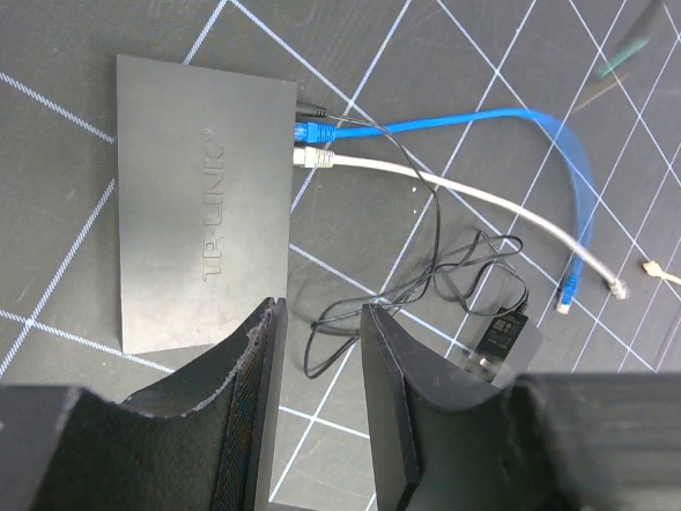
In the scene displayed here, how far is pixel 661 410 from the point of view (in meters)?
0.033

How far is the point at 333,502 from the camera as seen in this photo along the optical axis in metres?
0.384

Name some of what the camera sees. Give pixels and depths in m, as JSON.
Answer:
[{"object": "thin black lead", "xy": [317, 112], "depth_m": 0.291}, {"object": "white plug", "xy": [316, 158], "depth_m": 0.295}]

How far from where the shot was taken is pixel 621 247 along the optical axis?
1.787 ft

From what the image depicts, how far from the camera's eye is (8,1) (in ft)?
0.698

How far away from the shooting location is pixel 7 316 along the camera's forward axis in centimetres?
23.6

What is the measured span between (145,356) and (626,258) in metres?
0.546

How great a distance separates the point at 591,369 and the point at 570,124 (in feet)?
0.999

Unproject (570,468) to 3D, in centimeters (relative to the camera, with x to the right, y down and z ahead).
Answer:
(1.6, 1.5, 3.1)

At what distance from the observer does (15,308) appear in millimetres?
238

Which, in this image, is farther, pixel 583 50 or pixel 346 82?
pixel 583 50

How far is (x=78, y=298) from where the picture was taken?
25.2cm

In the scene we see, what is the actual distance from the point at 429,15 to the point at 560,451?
0.367 m

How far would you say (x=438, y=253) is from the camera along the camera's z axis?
39.1 centimetres

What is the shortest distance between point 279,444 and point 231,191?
19.9 cm

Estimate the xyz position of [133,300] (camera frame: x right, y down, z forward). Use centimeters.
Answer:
(-11.3, 2.4, 24.5)

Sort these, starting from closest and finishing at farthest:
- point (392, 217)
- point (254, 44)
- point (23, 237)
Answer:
point (23, 237)
point (254, 44)
point (392, 217)

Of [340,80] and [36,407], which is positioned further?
[340,80]
